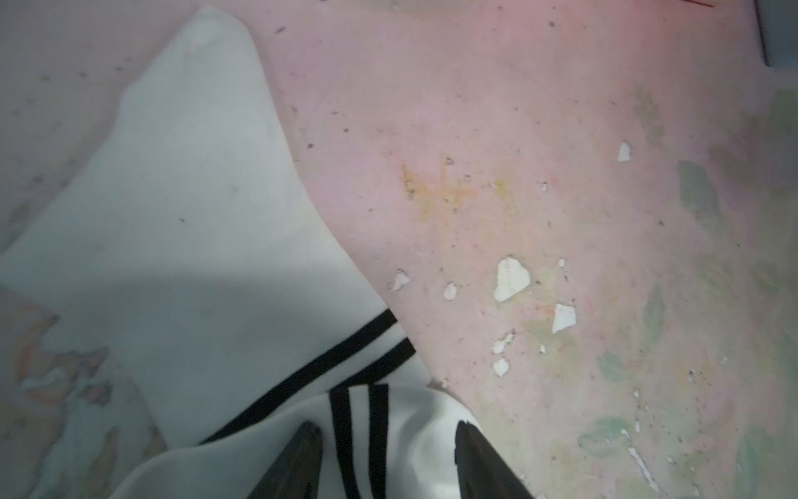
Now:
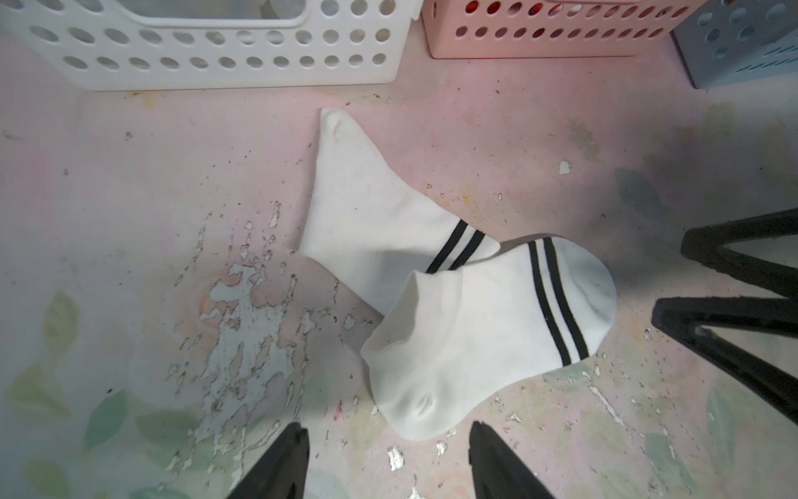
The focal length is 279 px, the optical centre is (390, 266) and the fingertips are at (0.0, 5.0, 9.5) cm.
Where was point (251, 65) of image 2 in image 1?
out of view
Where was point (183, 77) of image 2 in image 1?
out of view
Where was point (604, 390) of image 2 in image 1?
[643, 450]
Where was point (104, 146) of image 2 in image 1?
out of view
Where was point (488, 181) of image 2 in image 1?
[531, 162]
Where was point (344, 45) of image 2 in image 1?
out of view
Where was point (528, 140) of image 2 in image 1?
[585, 106]
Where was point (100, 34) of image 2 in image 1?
out of view
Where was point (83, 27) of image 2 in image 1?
out of view
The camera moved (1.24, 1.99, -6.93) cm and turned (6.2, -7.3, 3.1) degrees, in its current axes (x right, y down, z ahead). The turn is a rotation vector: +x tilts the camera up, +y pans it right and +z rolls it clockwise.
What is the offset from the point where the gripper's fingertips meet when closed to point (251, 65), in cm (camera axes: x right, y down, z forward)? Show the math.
Match in image 1: out of view, so can't triangulate
Depth by eye: about 16.2 cm
Right of the camera: about -8.0 cm
Down from the camera: about -10.9 cm
From the fingertips = (right, down, depth) - fingertips = (-8.0, -10.9, 16.2) - (0.0, 5.0, 9.5) = (-8.0, -15.9, 6.7) cm
Between the fingers? no
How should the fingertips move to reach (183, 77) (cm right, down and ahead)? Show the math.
Match in image 1: out of view, so can't triangulate
Depth by eye: about 16.3 cm
Right of the camera: about -12.0 cm
Down from the camera: about -10.4 cm
From the fingertips = (right, down, depth) - fingertips = (-12.0, -10.4, 16.3) - (0.0, 5.0, 9.5) = (-12.0, -15.4, 6.8) cm
Between the fingers? no
